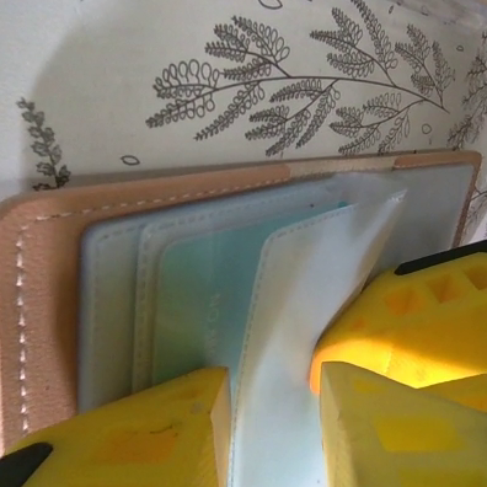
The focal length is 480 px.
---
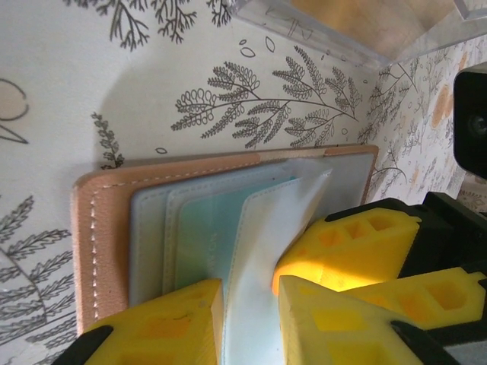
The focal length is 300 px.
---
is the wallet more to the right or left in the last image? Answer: left
